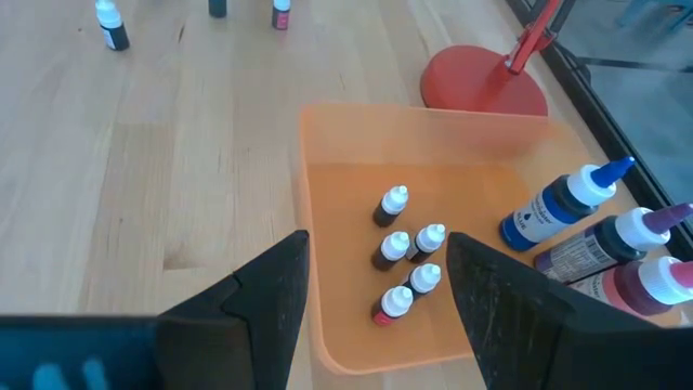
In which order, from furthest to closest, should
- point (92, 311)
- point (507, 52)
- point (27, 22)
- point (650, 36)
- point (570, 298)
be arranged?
point (650, 36) → point (507, 52) → point (27, 22) → point (92, 311) → point (570, 298)

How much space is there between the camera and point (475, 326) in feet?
0.289

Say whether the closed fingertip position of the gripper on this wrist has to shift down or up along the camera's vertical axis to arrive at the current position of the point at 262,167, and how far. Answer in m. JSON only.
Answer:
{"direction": "up", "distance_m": 0.042}

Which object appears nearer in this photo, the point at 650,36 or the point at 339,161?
the point at 339,161

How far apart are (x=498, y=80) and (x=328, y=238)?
0.274 metres

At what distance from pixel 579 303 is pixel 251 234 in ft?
0.765

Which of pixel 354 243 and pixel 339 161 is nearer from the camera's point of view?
pixel 354 243

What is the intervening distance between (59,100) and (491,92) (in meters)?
0.408

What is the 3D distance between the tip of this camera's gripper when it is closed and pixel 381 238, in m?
0.185

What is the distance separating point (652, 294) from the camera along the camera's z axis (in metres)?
0.227

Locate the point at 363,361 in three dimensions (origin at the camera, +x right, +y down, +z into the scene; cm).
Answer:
(1.1, 11.3, 23.9)

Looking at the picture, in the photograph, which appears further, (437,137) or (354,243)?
(437,137)

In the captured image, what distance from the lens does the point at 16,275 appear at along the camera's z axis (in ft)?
0.709

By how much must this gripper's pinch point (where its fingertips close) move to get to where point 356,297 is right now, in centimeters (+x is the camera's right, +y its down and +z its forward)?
(-0.3, 5.7, 15.2)

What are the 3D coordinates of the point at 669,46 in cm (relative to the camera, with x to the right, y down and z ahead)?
(237.0, -109.4, 257.0)

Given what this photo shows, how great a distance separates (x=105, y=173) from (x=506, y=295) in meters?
0.290

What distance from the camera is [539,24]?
34.1 cm

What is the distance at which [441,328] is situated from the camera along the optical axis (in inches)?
10.41

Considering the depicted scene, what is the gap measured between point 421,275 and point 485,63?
0.293 meters

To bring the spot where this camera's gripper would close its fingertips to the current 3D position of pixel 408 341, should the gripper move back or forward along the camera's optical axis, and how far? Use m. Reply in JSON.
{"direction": "forward", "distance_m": 0.144}

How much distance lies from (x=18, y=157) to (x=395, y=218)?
0.950 feet

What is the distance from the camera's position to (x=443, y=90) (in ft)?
1.233

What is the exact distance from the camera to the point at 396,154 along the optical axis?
32.6 centimetres

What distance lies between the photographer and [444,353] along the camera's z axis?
0.255m

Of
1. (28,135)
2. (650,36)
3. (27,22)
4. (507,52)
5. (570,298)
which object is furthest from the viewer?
(650,36)

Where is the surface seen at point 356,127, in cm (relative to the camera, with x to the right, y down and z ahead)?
(0.8, -5.5, 28.8)

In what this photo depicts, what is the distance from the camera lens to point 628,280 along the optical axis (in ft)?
0.783
